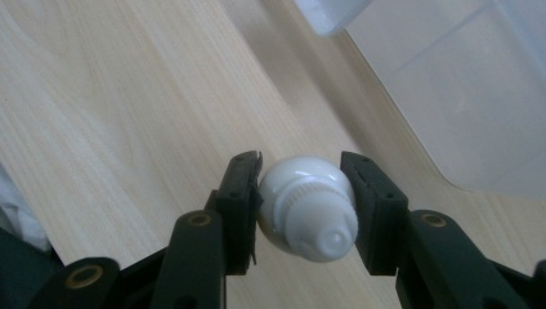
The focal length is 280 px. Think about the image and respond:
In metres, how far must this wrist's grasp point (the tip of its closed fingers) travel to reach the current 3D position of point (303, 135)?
0.061

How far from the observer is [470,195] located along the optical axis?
0.174 metres

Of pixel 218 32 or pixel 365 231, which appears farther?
pixel 218 32

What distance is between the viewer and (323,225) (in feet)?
0.224

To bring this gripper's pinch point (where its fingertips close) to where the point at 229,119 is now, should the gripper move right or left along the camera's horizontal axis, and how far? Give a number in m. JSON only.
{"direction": "left", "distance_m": 0.034}

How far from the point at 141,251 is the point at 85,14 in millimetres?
144

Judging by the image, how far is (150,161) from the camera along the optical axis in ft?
0.537

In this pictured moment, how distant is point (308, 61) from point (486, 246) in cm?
16.0

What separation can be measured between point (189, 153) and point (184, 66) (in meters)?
0.053

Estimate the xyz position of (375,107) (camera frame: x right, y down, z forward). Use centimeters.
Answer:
(6.4, -2.9, 17.3)

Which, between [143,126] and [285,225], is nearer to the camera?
[285,225]

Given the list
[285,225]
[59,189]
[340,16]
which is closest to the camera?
[285,225]

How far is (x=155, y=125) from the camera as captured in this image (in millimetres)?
165

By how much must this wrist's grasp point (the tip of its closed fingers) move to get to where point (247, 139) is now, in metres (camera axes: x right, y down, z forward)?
(-0.024, -0.015, 0.055)

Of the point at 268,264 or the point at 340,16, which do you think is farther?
the point at 268,264

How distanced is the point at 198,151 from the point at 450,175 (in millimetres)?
155

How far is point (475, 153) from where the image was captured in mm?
158

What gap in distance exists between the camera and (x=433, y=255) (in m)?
0.056

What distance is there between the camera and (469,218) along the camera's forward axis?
17.4 cm

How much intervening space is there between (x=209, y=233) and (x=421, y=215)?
0.172 feet

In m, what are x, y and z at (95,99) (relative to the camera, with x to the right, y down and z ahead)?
(-0.104, -0.032, 0.163)

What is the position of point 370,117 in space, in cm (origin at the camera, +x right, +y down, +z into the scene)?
(6.0, -2.2, 17.2)

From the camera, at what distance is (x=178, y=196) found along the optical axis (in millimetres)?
164

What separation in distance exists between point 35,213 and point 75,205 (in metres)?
0.022

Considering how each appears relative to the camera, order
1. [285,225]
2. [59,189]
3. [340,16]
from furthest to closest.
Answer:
[59,189], [340,16], [285,225]

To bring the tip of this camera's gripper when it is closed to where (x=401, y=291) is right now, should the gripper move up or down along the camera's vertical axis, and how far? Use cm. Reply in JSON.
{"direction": "down", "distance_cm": 2.9}

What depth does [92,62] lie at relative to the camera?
164 mm
